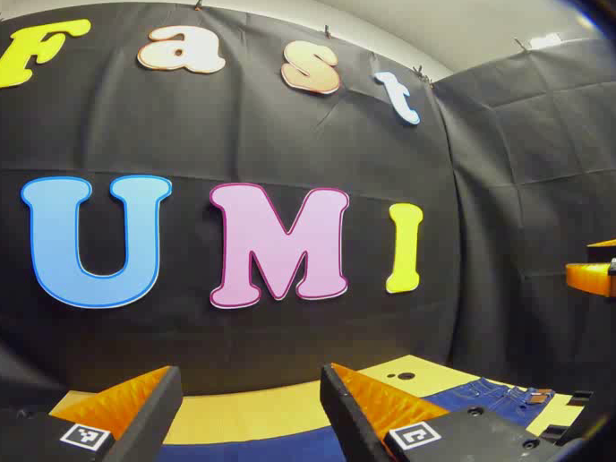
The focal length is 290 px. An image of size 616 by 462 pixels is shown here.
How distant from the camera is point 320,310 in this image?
0.723 m

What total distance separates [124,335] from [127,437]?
571 mm

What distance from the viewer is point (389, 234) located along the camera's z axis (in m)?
0.872

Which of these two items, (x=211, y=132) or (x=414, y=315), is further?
(x=414, y=315)

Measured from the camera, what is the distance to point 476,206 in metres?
1.119

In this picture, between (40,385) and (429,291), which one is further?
(429,291)

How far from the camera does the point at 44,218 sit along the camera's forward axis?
1.312 ft

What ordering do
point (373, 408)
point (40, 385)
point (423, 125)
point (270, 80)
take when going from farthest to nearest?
point (423, 125) > point (270, 80) > point (40, 385) > point (373, 408)

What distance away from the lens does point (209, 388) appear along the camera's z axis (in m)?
0.573

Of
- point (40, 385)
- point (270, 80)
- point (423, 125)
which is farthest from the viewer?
point (423, 125)

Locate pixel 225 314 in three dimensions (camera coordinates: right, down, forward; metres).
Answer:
(-0.181, 0.215, 0.599)

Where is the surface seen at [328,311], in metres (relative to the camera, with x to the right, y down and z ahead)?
(0.059, 0.240, 0.735)

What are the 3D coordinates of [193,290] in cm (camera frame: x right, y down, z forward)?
(-24.1, 14.7, 56.6)

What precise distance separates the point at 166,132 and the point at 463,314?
1.273 metres

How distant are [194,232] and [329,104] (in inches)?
24.20

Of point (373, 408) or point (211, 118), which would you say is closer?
point (373, 408)

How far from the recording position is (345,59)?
93.0cm

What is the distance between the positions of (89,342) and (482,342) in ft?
4.419

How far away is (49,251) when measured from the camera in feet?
1.328

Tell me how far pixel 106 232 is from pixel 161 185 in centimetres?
16.1

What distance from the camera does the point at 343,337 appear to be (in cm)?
76.0

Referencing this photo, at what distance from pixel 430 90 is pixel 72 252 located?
1.612 meters

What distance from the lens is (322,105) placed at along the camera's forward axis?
0.813m
